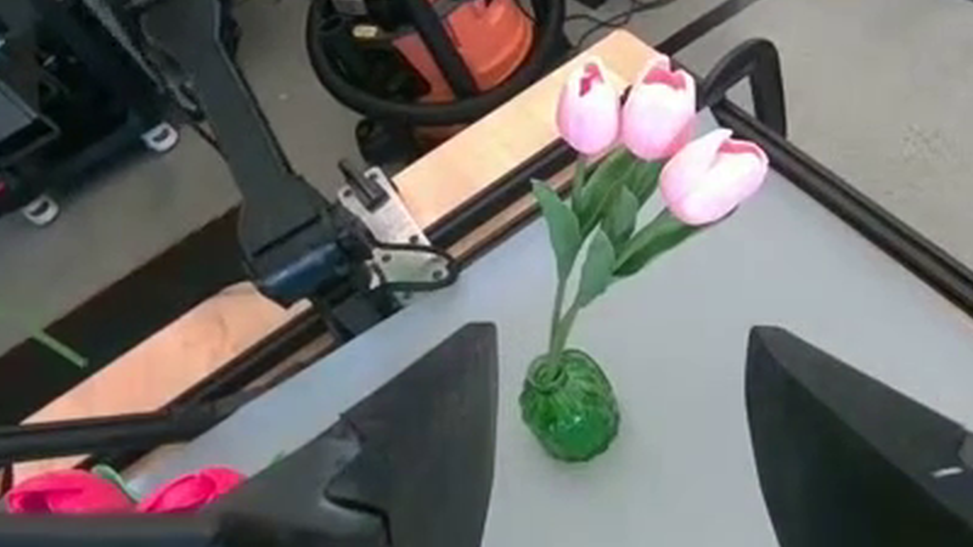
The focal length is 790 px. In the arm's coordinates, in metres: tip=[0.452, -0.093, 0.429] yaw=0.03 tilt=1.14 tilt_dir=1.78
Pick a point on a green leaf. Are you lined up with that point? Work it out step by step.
Green leaf: pixel (558, 212)
Spot straight below the gripper: below the image
Offset right in the image ≈ -0.081 m
Offset up in the image ≈ 0.211 m
Image right, in the arm's axes = (cos(yaw), sin(yaw)) = (cos(0.03), sin(0.03)) = (1.000, 0.030)
Image up, in the arm's axes = (-sin(yaw), cos(yaw)) = (-0.030, 1.000)
Move = offset right × image right + offset up × image up = -0.081 × (1.000, 0.030) + 0.211 × (-0.030, 1.000) = (-0.087, 0.209) m
Target = tip + move = (0.452, -0.093) + (-0.087, 0.209) = (0.365, 0.116) m
Distance to move = √((-0.087)² + 0.209²) = 0.226 m
Lined up (within 0.02 m)? 0.226 ≥ 0.02, so no
